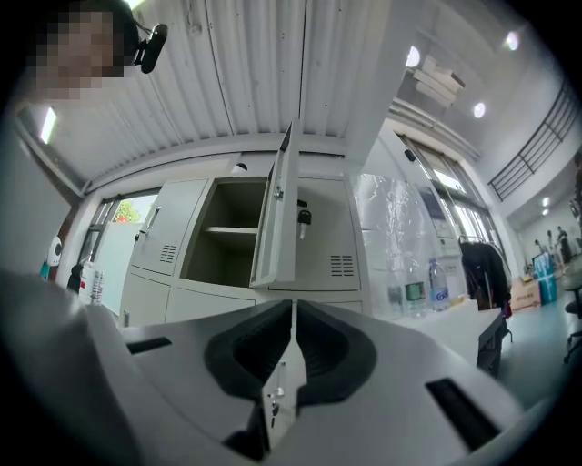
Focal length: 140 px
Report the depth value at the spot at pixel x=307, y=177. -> 53.5 cm
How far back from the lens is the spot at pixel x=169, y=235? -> 41.4 cm
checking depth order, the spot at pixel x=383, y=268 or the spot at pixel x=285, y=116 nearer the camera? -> The spot at pixel x=383, y=268
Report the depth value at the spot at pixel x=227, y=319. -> 6.7 cm
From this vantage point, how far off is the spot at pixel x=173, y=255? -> 38.2 cm
